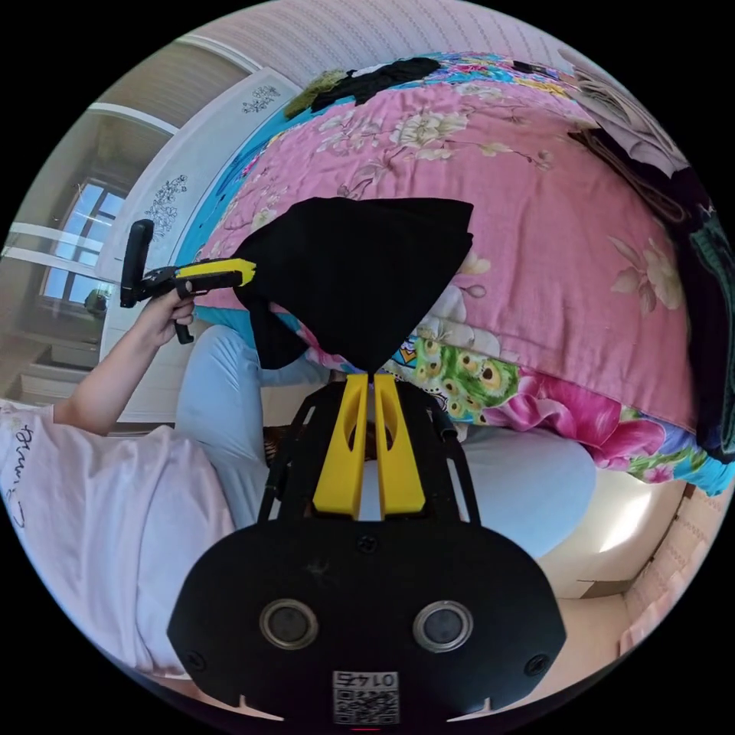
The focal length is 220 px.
(1) What's the depth of pixel [519, 295] in this frame?
Solution: 17.0 centimeters
(2) depth from camera for pixel [528, 326]
Solution: 16.8 centimeters
(3) Pixel [527, 342] further away than pixel [300, 446]?
Solution: yes
(4) How far does pixel [360, 236] lie from the point of view of this shot?
Solution: 23.7 centimeters
(5) Depth reading at pixel [455, 207]?
Solution: 19.7 centimeters
(6) Depth of pixel [434, 235] from the viewer?
Solution: 20.4 centimeters
